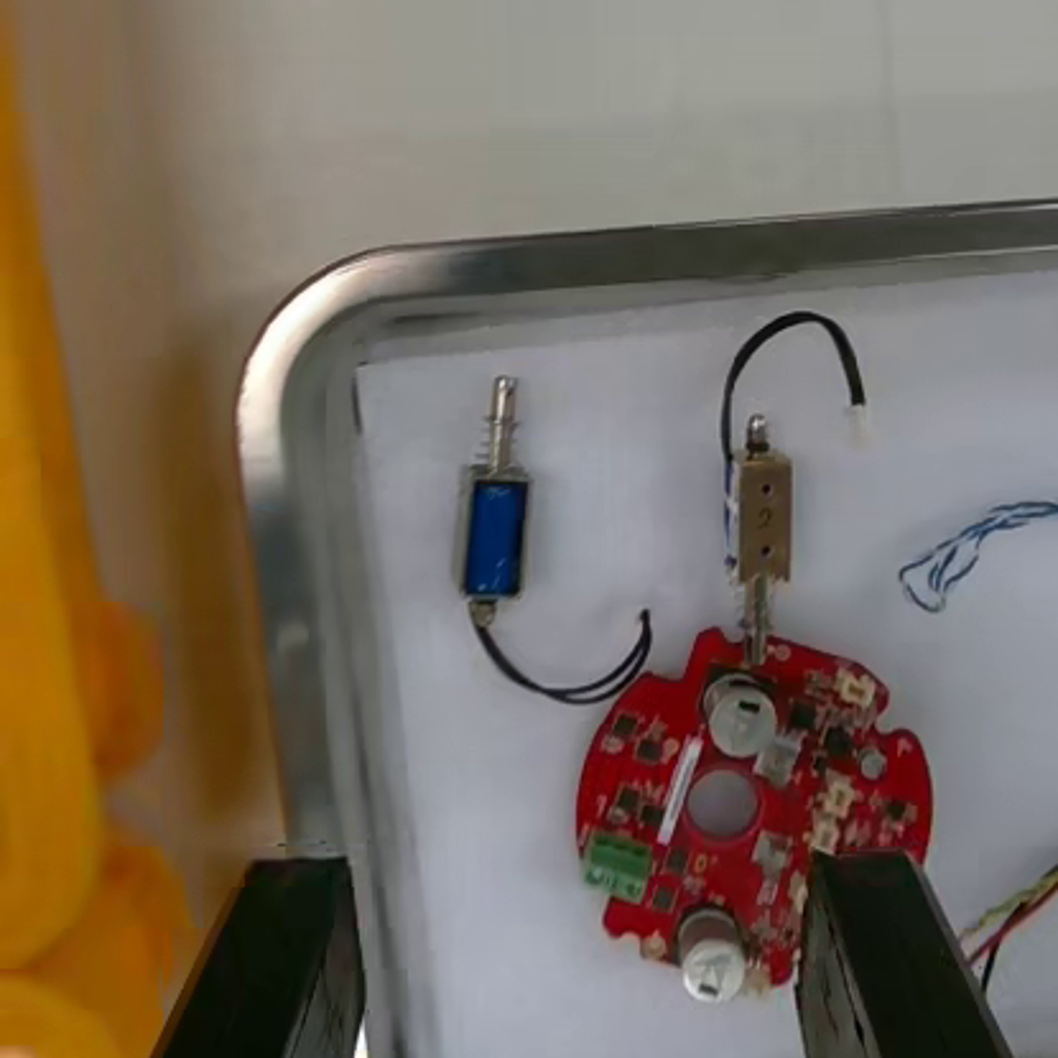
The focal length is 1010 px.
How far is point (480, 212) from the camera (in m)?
0.243
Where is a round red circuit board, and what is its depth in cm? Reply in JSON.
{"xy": [827, 763], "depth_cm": 25.7}
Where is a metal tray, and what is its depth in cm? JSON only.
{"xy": [299, 452], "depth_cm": 21.9}
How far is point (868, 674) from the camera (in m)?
0.255
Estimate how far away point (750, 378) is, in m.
0.255
